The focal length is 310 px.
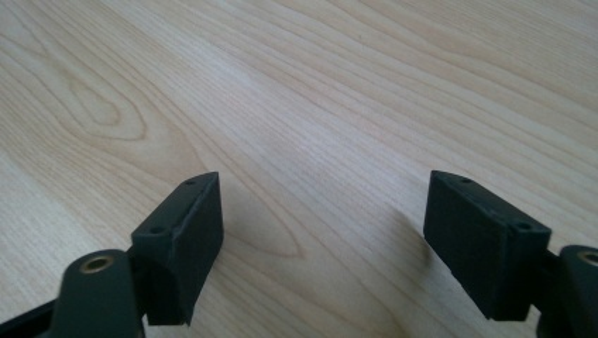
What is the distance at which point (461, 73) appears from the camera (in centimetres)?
14.4

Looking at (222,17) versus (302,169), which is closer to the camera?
(302,169)

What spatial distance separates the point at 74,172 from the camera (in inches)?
4.50

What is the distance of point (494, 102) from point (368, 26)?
0.231 ft

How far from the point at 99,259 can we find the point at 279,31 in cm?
13.0

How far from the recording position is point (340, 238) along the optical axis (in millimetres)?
107

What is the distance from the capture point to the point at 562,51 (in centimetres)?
15.4

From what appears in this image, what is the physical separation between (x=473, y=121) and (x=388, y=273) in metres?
0.08

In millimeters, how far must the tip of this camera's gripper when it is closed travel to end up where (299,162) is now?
14

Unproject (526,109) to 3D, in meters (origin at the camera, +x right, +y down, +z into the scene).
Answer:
(0.102, -0.027, 0.136)

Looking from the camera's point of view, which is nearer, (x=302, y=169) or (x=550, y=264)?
(x=550, y=264)

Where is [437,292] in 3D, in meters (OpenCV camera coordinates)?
(0.046, 0.041, 0.101)

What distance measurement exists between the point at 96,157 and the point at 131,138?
14 millimetres

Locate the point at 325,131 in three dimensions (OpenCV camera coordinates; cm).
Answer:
(1.1, -1.5, 12.7)

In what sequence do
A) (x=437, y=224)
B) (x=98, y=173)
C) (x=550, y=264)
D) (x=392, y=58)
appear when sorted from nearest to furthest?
(x=550, y=264) → (x=437, y=224) → (x=98, y=173) → (x=392, y=58)

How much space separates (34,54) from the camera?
140mm

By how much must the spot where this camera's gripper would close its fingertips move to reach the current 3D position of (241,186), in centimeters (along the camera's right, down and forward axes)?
(-3.0, 0.0, 0.2)

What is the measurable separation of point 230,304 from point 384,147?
82mm

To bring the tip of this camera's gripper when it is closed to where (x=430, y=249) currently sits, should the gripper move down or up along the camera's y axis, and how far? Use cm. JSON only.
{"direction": "down", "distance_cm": 2.2}

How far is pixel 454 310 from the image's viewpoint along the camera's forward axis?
9.9cm

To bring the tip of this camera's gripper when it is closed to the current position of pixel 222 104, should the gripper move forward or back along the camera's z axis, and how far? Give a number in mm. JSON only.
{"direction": "forward", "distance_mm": 18}

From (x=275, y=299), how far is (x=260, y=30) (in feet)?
0.41

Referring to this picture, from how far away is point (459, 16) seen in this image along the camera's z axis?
0.16 meters

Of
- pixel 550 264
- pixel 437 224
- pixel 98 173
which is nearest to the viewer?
pixel 550 264

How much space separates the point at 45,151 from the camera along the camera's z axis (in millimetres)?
118

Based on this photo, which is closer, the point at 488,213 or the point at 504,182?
the point at 488,213

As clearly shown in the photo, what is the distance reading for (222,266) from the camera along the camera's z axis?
4.01 inches
